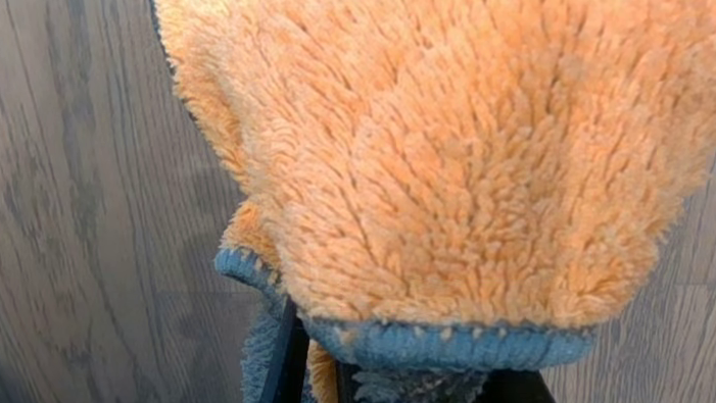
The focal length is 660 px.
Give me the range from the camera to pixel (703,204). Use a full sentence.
From where the picture was taken, pixel (703,204) is about 18.2 inches away.
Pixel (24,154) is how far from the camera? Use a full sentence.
Seen from the camera, pixel (24,154) lies at a depth of 17.6 inches.
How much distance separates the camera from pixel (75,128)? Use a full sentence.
Relative to the camera, pixel (75,128) sits at a depth of 17.4 inches.
